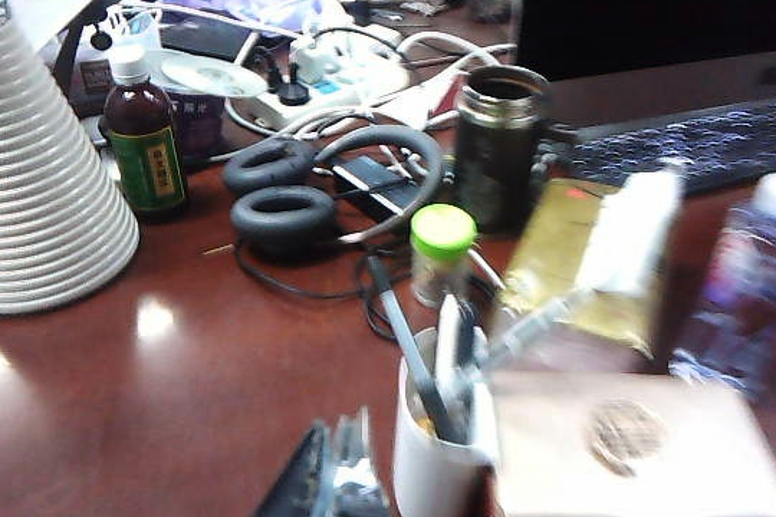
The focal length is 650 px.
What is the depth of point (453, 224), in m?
0.539
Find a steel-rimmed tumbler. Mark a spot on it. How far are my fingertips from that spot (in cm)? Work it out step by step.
Where the fingertips would meet: at (332, 449), depth ≈ 11.1 cm
Steel-rimmed tumbler: at (497, 147), depth ≈ 58.5 cm
Forward = object depth - fingertip depth = 58.5 - 11.1 = 47.4 cm
Right of the fingertips ≈ 10.7 cm
Down from the fingertips ≈ -8.0 cm
Straight-line distance = √(forward² + right² + down²) = √(47.4² + 10.7² + (-8.0)²) = 49.2 cm
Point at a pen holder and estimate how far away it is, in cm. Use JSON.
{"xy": [437, 461], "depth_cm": 36.7}
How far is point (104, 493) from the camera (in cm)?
43.4
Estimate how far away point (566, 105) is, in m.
0.668
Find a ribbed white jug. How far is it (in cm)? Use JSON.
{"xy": [6, 180], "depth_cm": 52.1}
